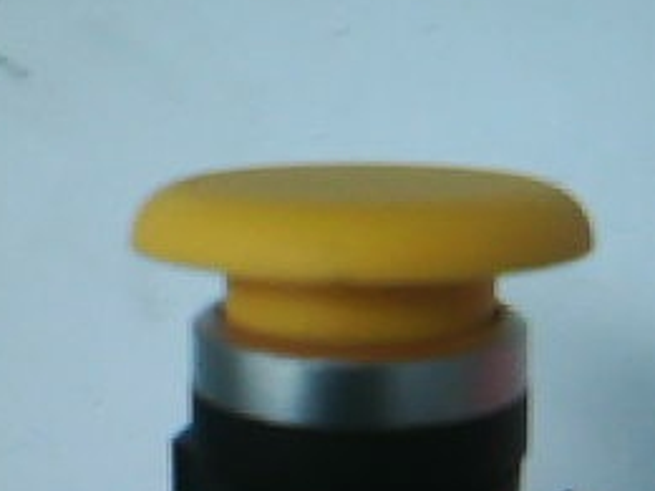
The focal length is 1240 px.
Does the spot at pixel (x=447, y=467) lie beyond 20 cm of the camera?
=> nope
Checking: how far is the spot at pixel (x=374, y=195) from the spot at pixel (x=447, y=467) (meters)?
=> ~0.022 m
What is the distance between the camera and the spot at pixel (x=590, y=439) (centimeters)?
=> It's 28.0 cm away.
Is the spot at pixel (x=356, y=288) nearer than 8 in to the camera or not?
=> yep
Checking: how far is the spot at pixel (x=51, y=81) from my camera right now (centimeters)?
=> Maybe 32.8 cm.
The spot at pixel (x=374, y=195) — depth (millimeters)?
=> The camera is 98 mm from the spot at pixel (x=374, y=195).
